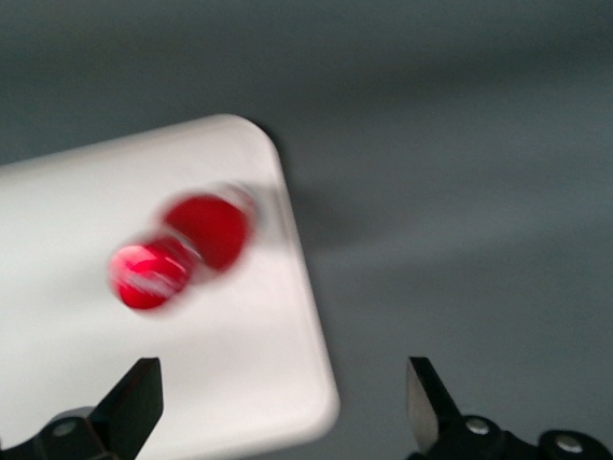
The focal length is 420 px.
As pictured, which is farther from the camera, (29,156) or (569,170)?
(569,170)

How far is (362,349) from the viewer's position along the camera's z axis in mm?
346

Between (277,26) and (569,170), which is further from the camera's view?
(569,170)

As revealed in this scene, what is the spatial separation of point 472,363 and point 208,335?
222mm

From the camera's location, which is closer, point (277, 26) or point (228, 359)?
point (277, 26)

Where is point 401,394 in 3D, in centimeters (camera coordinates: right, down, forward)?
(8.1, 14.0, 35.4)

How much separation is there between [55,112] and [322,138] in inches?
7.91

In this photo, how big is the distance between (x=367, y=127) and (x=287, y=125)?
62mm

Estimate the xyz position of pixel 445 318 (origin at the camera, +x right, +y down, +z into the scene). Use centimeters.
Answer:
(11.5, 7.3, 34.5)

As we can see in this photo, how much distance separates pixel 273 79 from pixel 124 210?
0.497 ft

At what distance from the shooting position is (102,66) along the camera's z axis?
11.88 inches

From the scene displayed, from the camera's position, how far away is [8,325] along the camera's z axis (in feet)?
1.075

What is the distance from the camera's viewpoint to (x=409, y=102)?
1.037ft

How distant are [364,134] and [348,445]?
0.263 metres

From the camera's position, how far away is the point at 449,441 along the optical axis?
9.1cm

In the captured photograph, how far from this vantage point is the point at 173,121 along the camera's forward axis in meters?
0.310

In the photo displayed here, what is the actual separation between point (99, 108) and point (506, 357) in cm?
38.4

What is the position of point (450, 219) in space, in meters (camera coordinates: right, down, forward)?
(0.115, -0.009, 0.332)

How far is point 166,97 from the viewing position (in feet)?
1.008

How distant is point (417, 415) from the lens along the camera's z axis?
0.403ft

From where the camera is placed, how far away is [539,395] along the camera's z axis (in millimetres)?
360
